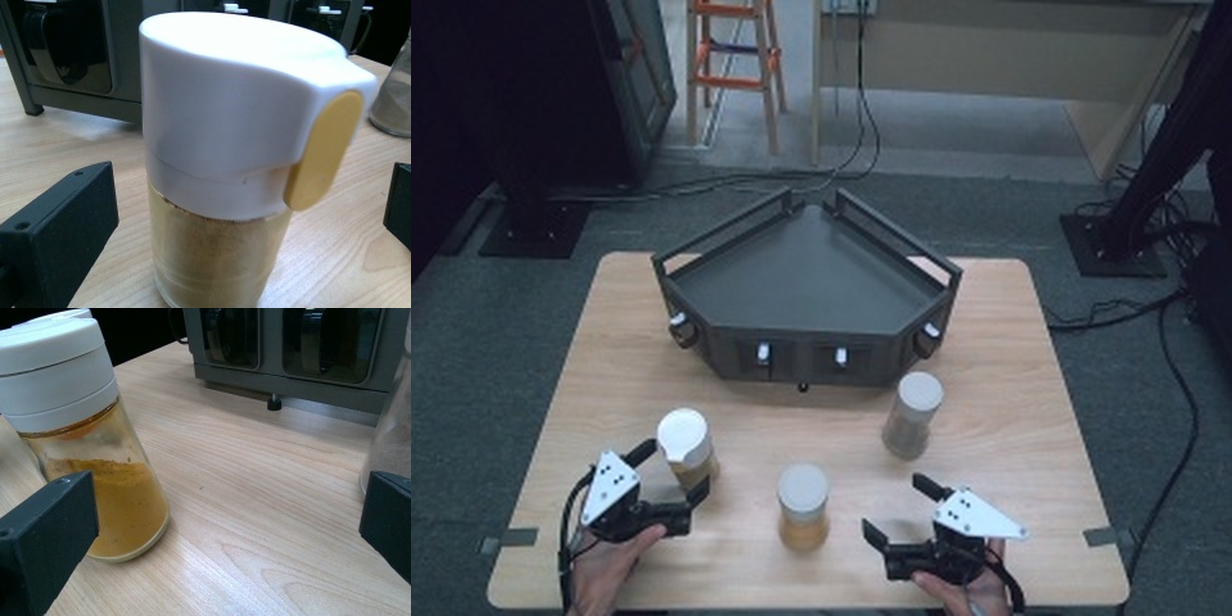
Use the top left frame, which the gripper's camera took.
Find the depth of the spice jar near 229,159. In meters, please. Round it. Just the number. 0.07
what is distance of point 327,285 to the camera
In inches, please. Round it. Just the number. 6
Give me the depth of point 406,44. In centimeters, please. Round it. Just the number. 27
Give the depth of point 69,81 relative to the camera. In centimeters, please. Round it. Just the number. 23
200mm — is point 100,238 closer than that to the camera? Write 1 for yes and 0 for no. 1
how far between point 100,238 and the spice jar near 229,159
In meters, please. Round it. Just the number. 0.05
